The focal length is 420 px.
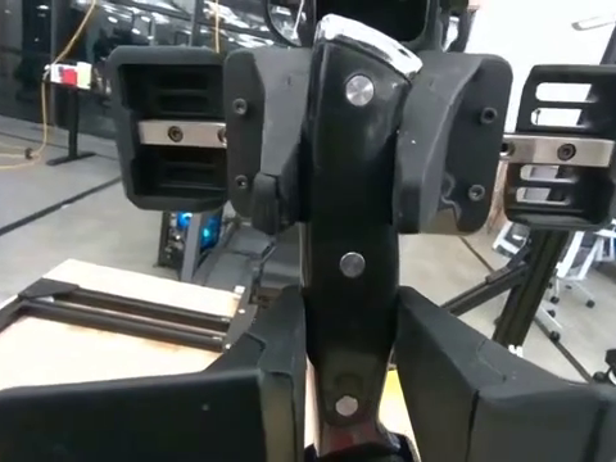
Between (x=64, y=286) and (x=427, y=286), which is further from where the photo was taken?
(x=427, y=286)

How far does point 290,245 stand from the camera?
61.2 cm

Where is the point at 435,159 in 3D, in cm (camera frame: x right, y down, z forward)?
(2.7, -1.5, 8.7)

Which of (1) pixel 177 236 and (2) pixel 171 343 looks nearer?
(2) pixel 171 343

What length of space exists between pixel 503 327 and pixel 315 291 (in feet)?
2.018

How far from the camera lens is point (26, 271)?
2.367 meters

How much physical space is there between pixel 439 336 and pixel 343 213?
0.034 metres

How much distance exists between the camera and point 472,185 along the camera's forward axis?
0.397 feet

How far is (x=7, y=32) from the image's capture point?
4540 mm

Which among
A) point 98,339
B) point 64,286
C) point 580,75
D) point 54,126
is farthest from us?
point 54,126

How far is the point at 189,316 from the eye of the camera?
694 mm

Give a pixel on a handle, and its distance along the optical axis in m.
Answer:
(350,231), 0.095 m

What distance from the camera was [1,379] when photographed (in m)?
0.515

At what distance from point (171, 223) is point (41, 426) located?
2.708 meters

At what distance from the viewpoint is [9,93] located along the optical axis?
4.704 metres

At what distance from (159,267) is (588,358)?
2820 mm

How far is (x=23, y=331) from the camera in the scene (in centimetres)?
60.3

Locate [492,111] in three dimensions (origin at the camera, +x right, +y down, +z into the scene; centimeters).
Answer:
(5.2, -3.4, 11.6)
